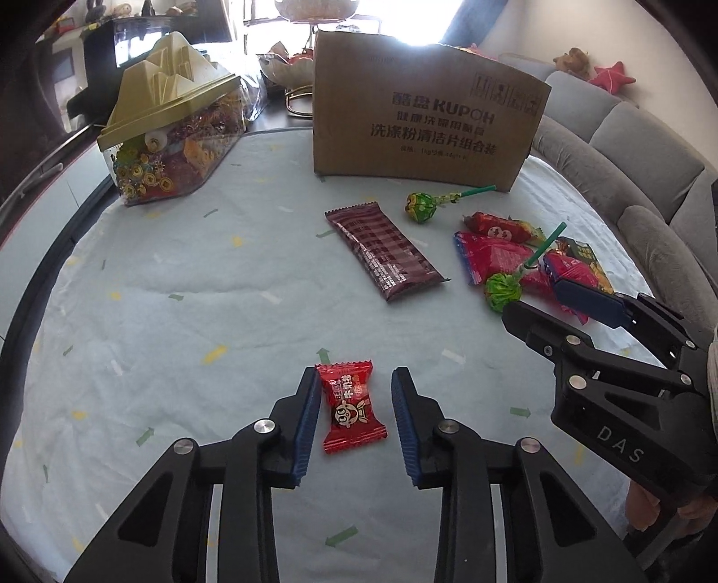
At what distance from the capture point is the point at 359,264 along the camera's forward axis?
0.599 ft

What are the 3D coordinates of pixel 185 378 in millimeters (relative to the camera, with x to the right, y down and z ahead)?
(-92, 40, 126)

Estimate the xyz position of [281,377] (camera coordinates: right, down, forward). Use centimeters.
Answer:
(-3.8, 3.6, 13.3)

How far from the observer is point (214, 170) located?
26.0 centimetres

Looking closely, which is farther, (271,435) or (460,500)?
(271,435)

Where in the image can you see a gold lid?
[166,91]

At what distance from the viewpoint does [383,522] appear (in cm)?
9.4

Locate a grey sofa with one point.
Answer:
(628, 148)

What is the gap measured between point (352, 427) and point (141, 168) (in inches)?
11.78

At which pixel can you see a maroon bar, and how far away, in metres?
(386, 251), 0.183 metres

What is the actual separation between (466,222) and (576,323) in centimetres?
12.6

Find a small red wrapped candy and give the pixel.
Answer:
[352,408]

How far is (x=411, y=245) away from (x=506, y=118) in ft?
0.583

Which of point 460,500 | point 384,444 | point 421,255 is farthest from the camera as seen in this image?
point 421,255

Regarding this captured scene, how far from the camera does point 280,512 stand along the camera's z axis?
0.305 ft

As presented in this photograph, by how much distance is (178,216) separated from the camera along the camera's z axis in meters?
0.208

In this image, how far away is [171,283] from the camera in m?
0.162

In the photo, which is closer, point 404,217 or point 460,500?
point 460,500

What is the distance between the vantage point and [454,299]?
0.171m

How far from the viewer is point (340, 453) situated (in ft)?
0.370

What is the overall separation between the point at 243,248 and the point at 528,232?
0.224 meters
